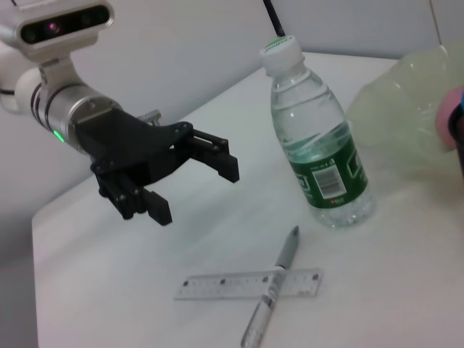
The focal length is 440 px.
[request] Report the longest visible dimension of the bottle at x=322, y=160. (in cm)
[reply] About 17.7 cm
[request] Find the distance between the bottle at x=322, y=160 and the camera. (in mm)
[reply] About 363 mm
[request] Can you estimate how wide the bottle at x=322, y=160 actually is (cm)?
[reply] About 5.8 cm
